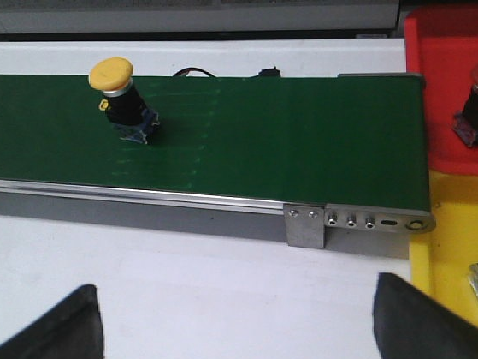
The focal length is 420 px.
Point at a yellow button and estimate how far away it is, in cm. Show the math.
Position in the image: (110, 74)
Edge pixels: (90, 73), (131, 73)
Size in the image = 131 - 90 = 41 px
True size ≈ 3.5 cm
Depth = focal length × true size / size in the image = 420 × 3.5 / 41 = 35.9 cm
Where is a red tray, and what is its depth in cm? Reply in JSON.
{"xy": [452, 38], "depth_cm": 51.2}
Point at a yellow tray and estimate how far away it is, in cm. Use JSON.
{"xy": [469, 209], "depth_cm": 38.3}
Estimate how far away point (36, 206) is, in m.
0.473
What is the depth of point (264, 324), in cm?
35.7
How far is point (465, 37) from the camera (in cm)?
50.9
